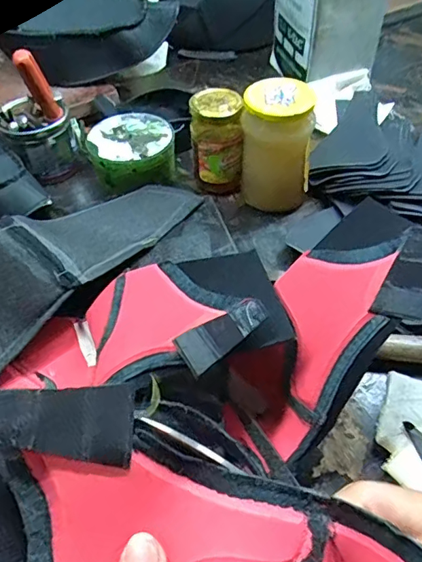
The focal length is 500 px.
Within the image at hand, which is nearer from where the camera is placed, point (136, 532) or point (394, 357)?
point (136, 532)

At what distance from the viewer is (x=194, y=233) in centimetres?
50.8

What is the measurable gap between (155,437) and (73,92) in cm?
59.9

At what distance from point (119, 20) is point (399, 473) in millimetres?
608

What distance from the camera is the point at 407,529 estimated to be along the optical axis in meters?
0.260

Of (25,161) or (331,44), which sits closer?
(25,161)

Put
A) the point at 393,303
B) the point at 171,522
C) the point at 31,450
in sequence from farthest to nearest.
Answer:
1. the point at 393,303
2. the point at 171,522
3. the point at 31,450

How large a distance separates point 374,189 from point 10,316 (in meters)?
0.388

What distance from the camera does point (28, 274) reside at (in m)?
0.420

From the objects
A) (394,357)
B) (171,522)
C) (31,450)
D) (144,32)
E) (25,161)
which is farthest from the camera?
(144,32)

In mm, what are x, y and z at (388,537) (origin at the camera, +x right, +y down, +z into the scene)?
(77, 112, 216)

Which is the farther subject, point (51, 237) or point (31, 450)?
point (51, 237)

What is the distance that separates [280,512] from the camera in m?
0.211

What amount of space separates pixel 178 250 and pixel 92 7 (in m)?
0.369

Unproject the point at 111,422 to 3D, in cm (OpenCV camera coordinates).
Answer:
(-4.2, 6.1, 21.5)

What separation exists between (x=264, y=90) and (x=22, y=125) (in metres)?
0.281

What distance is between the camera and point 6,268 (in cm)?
42.4

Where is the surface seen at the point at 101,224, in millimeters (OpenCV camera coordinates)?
(-110, -57, 499)

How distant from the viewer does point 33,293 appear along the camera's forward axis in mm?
421

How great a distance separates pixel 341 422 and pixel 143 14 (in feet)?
1.807

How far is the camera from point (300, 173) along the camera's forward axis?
544 mm

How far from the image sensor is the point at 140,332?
0.369 meters

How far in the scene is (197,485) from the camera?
223 millimetres
